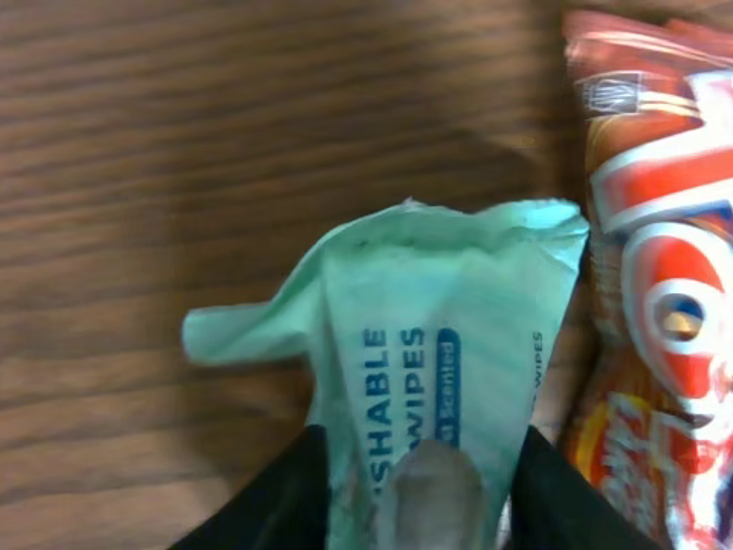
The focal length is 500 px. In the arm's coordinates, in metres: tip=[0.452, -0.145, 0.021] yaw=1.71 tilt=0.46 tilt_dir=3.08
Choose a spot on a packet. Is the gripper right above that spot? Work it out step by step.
Packet: at (419, 303)
Spot straight below the gripper: (413, 451)
Gap right in the image ≈ -0.001 m
Gap up in the image ≈ 0.029 m
Image right, in the arm's axes = (cos(yaw), sin(yaw)) = (cos(1.71), sin(1.71)) = (-0.139, 0.990)
Image up, in the arm's axes = (-sin(yaw), cos(yaw)) = (-0.990, -0.139)
Move = gap right × image right + gap up × image up = -0.001 × (-0.139, 0.990) + 0.029 × (-0.990, -0.139) = (-0.029, -0.005) m
New position = tip + move = (0.452, -0.145) + (-0.029, -0.005) = (0.423, -0.150) m
Length of the move = √((-0.029)² + (-0.005)²) = 0.029 m
Lined up (within 0.02 m)? 0.029 ≥ 0.02, so no
